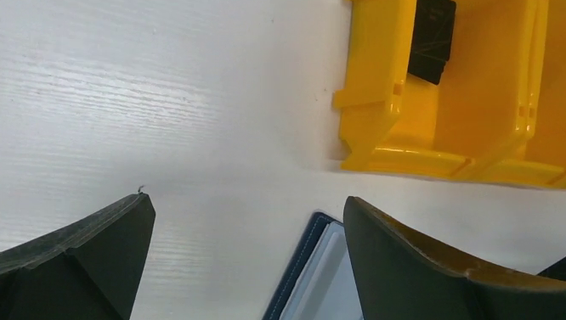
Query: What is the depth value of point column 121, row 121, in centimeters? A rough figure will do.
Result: 25 cm.
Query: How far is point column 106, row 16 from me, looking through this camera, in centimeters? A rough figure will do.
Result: 24 cm.
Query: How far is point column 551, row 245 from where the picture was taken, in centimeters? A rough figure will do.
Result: 42 cm.
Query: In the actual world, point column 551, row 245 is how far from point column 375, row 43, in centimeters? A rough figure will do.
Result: 33 cm.
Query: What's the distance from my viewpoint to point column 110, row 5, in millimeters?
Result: 243 mm.
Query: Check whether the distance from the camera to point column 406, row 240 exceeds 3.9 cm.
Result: Yes.
